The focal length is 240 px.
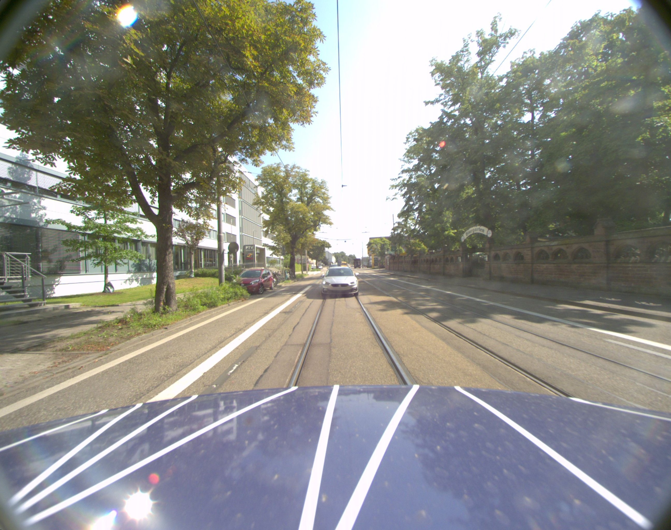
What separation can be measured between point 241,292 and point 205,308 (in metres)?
2.72

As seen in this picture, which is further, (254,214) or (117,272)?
(254,214)

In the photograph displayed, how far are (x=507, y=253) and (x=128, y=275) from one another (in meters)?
26.6

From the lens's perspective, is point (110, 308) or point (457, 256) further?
point (457, 256)

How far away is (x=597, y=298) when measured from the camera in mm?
8591

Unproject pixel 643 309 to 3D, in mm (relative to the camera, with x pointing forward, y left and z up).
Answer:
(6784, -8840, -1208)

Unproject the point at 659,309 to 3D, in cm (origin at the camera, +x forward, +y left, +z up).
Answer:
(664, -908, -119)

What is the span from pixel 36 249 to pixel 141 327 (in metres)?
12.6

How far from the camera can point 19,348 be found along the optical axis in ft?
17.4

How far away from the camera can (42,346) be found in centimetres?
543

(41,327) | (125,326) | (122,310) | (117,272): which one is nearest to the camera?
(125,326)

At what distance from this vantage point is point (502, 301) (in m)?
9.43

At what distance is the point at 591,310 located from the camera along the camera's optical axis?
287 inches

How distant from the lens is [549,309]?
7.79 metres

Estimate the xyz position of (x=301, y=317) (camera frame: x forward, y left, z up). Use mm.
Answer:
(7493, 1132, -1589)

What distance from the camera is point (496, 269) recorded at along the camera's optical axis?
1549cm

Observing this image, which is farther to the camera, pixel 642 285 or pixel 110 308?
pixel 110 308

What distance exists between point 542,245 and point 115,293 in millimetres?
24903

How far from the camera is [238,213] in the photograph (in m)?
41.9

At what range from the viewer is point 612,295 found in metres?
8.80

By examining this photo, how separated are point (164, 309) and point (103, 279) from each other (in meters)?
13.3

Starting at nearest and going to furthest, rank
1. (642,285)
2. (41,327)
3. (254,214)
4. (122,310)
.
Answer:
(41,327), (642,285), (122,310), (254,214)

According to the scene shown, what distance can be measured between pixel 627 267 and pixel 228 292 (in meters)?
15.6
